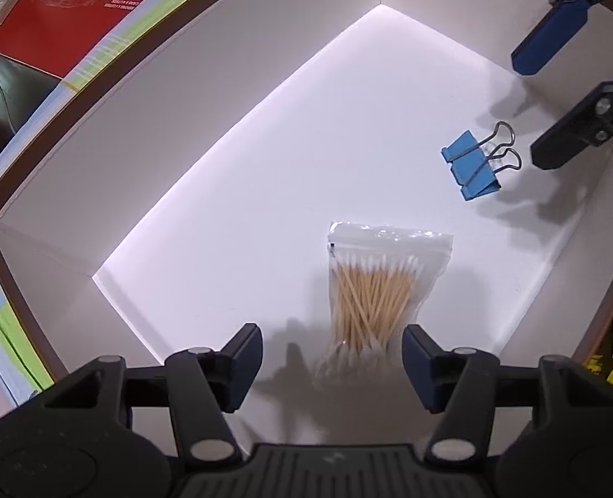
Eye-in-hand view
Operator: Estimate how far from the lens point (x=305, y=415) is. Give it in inches.
Robot: Estimated at 8.8 inches.
Operator: From this vantage point, how far off is the blue binder clip at (x=476, y=163) in inches?
Robot: The depth is 10.0 inches.
Operator: what is distance of point (x=418, y=348) to the camera
Give it in inches.
Robot: 4.4 inches from the camera.
Operator: Using depth, how far is the blue binder clip at (x=476, y=163) from point (x=568, y=71) in inches?
Robot: I get 4.4 inches.
Operator: Is the distance from the camera to point (x=49, y=77) greater than the distance to point (x=504, y=162)? True or false?
Robot: true
Operator: what depth is point (x=195, y=329) at
Give it in inches.
Robot: Depth: 9.7 inches.
Operator: Let me know the depth of point (x=167, y=335). Give it in inches.
Robot: About 9.7 inches from the camera.
